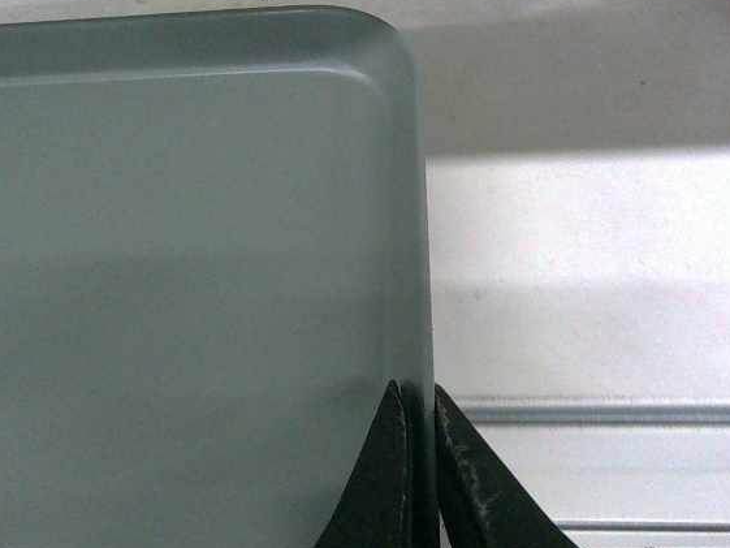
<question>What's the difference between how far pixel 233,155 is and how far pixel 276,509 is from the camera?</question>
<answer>Approx. 1.9 in.</answer>
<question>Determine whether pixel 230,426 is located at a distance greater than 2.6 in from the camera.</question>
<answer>Yes.</answer>
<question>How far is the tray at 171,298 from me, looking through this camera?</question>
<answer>Approx. 4.8 in.</answer>
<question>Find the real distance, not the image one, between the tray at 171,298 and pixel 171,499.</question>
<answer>Approx. 1.8 in.</answer>
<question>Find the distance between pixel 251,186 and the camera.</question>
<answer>Approx. 5.5 in.</answer>
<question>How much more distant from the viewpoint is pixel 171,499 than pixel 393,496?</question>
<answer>Approx. 1.2 in.</answer>
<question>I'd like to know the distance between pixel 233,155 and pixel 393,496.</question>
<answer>Approx. 4.2 in.</answer>
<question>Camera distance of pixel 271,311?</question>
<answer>Approx. 4.7 in.</answer>
